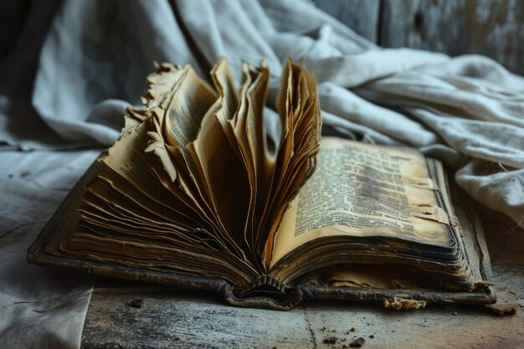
Looking at the worn book cover and point <519, 136>, the one further back is point <519, 136>.
The distance from the book page seen at <365, 198> to the worn book cover seen at <265, 203> is 10.0 cm.
Of the book page seen at <365, 198> and point <410, 138>, nearest the camera position is the book page seen at <365, 198>.
Of point <423, 298> and point <79, 136>, the lower depth value goes to point <423, 298>.
As the crow flies, point <519, 136> to point <410, 138> is 11.3 cm.
